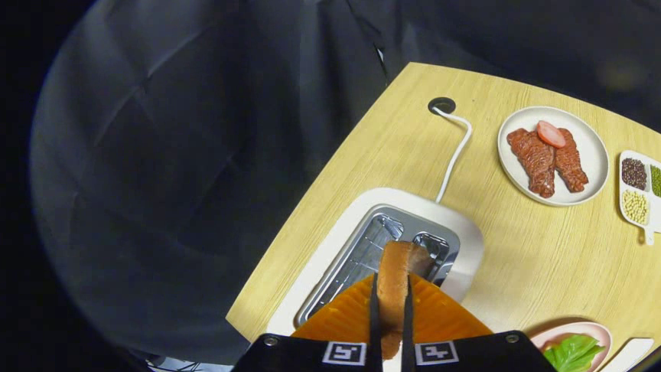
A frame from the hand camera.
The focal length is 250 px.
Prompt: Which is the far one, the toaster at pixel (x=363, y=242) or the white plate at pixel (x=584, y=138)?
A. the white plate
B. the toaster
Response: A. the white plate

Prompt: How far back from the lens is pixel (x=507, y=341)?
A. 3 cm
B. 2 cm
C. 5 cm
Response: C. 5 cm

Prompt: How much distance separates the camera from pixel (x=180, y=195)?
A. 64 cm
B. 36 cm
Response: A. 64 cm

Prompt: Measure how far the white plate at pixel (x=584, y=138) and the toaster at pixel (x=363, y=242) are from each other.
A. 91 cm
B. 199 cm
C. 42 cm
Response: C. 42 cm

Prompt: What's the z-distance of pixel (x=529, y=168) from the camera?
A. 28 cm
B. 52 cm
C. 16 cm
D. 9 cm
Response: A. 28 cm

